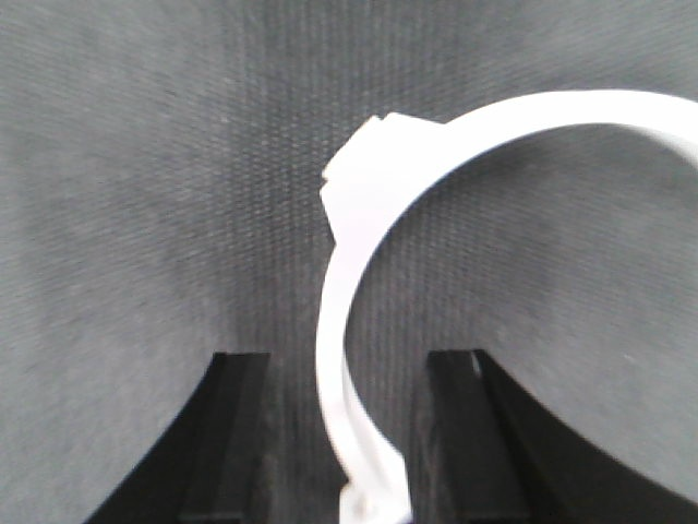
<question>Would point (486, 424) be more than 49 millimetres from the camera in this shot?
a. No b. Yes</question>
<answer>b. Yes</answer>
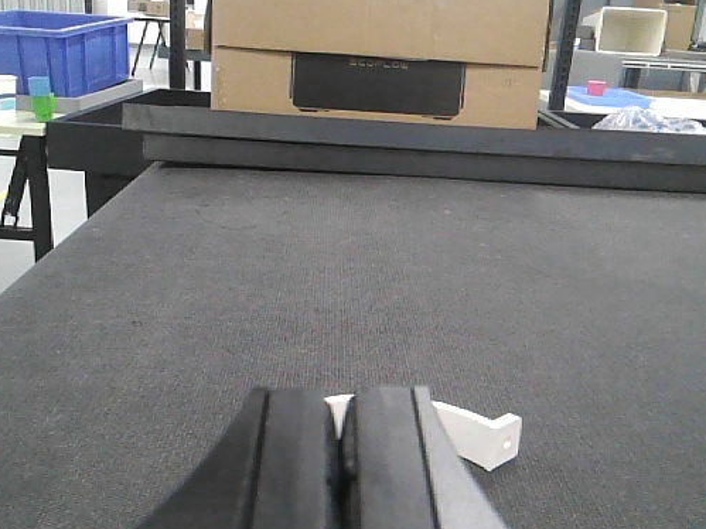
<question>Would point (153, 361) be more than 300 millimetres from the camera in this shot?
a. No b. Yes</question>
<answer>b. Yes</answer>
